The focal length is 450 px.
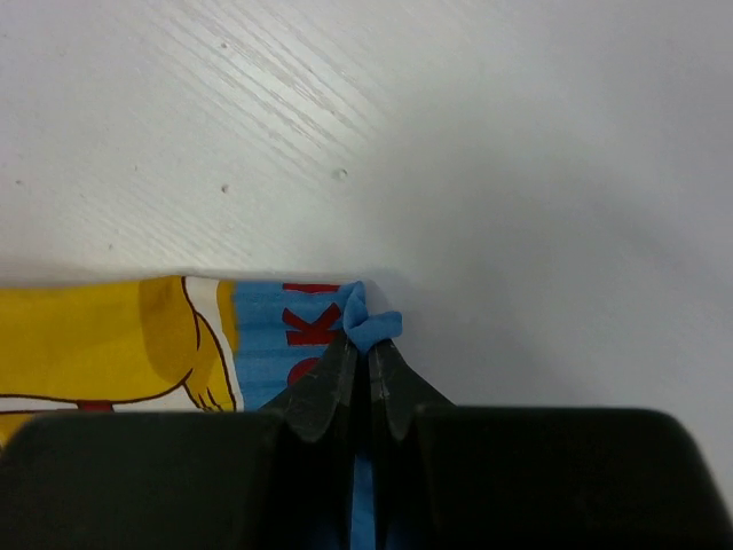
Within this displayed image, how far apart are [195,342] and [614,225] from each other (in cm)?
14.3

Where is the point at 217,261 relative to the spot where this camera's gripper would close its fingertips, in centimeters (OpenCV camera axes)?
(-4.9, -2.5, 0.4)

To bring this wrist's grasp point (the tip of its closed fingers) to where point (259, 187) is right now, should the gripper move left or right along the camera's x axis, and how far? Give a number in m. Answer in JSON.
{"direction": "left", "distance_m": 0.034}

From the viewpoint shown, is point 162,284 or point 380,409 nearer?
point 380,409

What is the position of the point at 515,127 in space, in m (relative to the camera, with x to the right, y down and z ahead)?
(0.048, -0.045, 0.140)

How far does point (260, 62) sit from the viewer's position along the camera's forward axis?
0.138 m

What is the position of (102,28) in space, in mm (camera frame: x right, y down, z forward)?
(-80, -76, 137)

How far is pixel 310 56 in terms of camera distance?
5.42 inches

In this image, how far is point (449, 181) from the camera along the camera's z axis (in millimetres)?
145

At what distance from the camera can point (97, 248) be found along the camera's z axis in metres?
0.153

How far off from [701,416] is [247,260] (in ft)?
0.557

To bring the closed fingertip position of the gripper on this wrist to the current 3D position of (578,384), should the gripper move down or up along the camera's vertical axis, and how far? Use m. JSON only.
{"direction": "down", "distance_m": 0.019}

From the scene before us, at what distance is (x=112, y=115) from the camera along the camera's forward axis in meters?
0.143

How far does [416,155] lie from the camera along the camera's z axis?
0.470 ft

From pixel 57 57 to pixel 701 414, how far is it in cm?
24.8

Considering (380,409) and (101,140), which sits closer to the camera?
(380,409)

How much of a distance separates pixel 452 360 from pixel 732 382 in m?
0.099

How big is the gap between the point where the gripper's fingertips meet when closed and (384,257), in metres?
0.027

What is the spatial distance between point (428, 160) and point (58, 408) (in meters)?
0.154

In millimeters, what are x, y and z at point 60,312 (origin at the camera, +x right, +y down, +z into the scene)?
(-102, 13, 150)

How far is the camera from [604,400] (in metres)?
0.160

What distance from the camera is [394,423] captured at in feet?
0.241

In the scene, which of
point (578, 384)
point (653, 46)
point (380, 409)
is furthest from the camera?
point (578, 384)

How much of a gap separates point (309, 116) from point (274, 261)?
0.049 metres

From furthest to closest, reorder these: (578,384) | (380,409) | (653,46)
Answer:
(578,384) > (653,46) > (380,409)

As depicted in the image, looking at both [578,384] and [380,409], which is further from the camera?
[578,384]

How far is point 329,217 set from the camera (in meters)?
0.148
